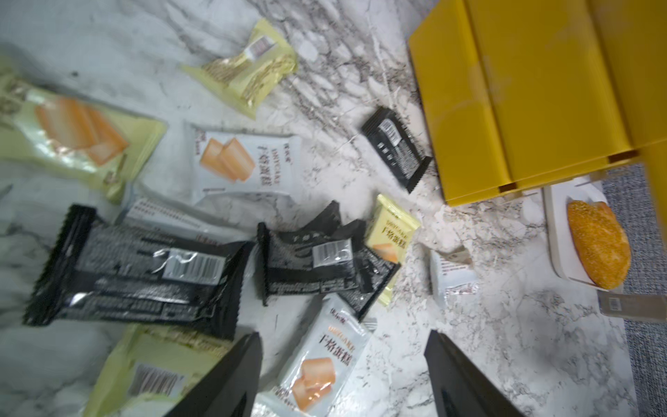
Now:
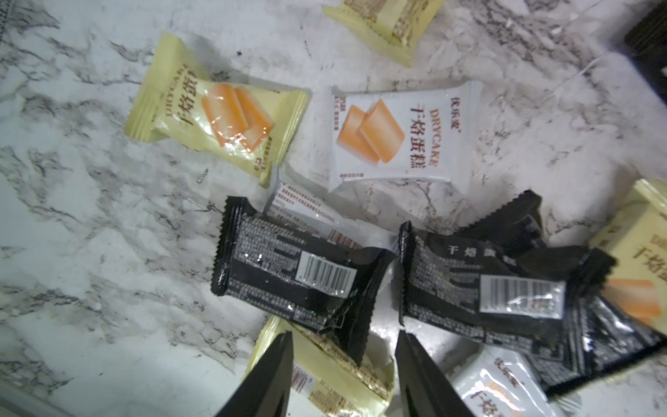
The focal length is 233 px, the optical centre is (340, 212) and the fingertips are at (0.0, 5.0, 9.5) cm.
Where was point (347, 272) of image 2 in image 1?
[217, 261]
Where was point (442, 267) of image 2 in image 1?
[290, 248]
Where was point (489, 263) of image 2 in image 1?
[316, 240]
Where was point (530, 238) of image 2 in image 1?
[336, 225]
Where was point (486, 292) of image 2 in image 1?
[316, 255]
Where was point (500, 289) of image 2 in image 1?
[323, 251]
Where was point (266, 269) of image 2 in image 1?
[126, 273]
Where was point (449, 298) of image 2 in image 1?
[295, 266]
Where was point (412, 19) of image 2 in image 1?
[254, 92]
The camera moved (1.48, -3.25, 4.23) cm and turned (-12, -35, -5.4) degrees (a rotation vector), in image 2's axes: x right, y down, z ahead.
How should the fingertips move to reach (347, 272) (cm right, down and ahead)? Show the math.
Same point in image 1: (217, 261)
Lens distortion: small
With the camera's turn undone = (217, 261) rotated by (12, 35, 5.4) degrees = (369, 204)
Parallax in y = 204 - 272 = -68 px
Pixels from centre = 204 - 212 = -8 px
Depth = (focal length · move down - pixels from centre · move ahead) / parallax = (233 · (-3.25) - (-8) · 4.23) / (-68) = (-757.25 - (-33.84)) / (-68) = -723.41 / (-68) = 10.6 cm
Right of the camera ≈ 0.3 cm
Down from the camera ≈ 2.5 cm
Offset = (right, down, depth) - fingertips = (0.3, 2.5, 10.6) - (0.0, 5.0, 9.5) = (0.3, -2.5, 1.1) cm
Would the fingertips close on that exact spot? no
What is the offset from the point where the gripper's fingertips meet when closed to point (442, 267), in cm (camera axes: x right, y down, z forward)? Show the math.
Same point in image 1: (290, 248)
Lens distortion: small
With the camera's turn undone = (290, 248) rotated by (12, 35, 5.4) degrees = (438, 200)
Parallax in y = 200 - 267 = -67 px
Pixels from centre = 200 - 212 = -12 px
Depth = (focal length · move down - pixels from centre · move ahead) / parallax = (233 · (-3.25) - (-12) · 4.23) / (-67) = (-757.25 - (-50.76)) / (-67) = -706.49 / (-67) = 10.5 cm
Right of the camera ≈ 4.6 cm
Down from the camera ≈ 2.3 cm
Offset = (right, down, depth) - fingertips = (4.6, 2.3, 10.5) - (0.0, 5.0, 9.5) = (4.6, -2.7, 1.0) cm
Would the fingertips close on that exact spot? no
